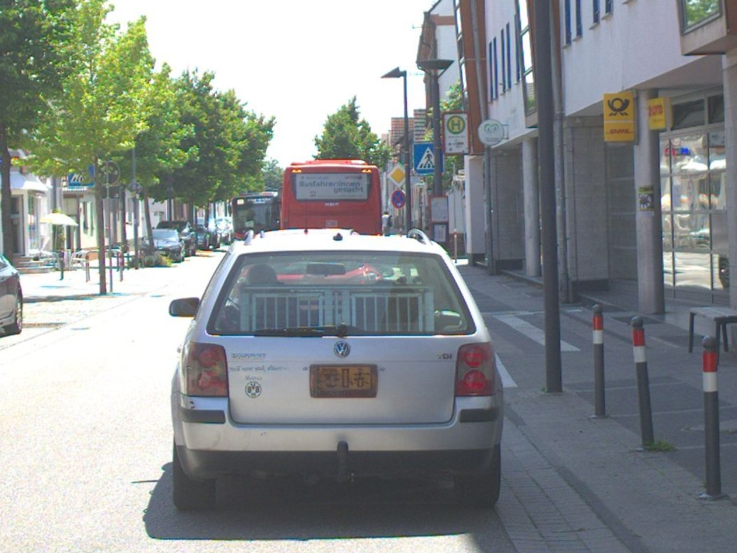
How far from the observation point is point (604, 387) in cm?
2069

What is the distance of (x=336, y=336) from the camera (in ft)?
38.5

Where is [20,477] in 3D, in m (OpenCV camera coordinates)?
(-2.12, 1.22, 14.74)

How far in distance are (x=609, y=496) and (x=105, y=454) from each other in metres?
4.19

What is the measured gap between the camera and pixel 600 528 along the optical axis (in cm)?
1184

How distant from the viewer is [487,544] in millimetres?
11361

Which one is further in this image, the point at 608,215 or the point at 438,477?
the point at 608,215

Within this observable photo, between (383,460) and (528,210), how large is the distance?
50.0 meters

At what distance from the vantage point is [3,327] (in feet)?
112

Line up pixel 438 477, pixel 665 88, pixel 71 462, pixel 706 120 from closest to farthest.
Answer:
pixel 438 477
pixel 71 462
pixel 665 88
pixel 706 120

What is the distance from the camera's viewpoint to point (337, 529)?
39.1 feet

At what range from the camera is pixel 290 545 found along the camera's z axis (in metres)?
11.3

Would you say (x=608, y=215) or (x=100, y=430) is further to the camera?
(x=608, y=215)

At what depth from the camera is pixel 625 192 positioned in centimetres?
4139

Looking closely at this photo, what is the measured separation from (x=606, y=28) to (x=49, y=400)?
1848cm

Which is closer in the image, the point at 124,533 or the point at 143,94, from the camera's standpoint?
the point at 124,533

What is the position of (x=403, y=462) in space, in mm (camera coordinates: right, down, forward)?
(170, 892, 11686)

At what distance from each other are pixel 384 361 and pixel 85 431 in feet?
21.8

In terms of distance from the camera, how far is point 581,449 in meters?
15.8

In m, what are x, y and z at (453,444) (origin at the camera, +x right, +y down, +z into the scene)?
(0.41, 0.80, 11.70)

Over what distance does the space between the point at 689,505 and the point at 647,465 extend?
212 centimetres

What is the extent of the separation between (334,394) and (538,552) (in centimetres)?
130

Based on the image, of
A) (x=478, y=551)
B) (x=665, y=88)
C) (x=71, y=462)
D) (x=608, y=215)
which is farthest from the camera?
(x=608, y=215)
